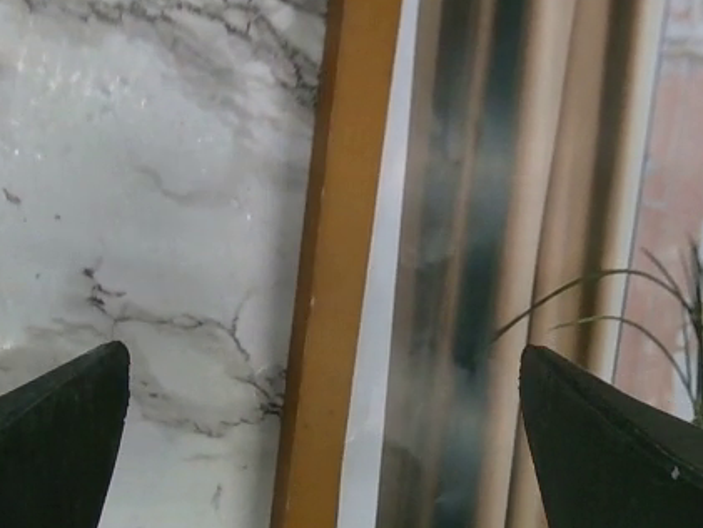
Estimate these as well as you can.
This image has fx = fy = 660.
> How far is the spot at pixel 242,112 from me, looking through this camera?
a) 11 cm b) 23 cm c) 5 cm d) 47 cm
b) 23 cm
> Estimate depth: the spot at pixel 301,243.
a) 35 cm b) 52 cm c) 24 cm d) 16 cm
c) 24 cm
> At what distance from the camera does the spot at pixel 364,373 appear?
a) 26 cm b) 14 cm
a) 26 cm
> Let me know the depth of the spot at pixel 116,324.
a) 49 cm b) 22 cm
b) 22 cm
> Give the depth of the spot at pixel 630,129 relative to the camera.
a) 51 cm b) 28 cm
b) 28 cm
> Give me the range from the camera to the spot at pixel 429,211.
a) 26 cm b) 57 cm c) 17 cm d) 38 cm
a) 26 cm
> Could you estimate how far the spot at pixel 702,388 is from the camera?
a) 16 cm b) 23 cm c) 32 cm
c) 32 cm
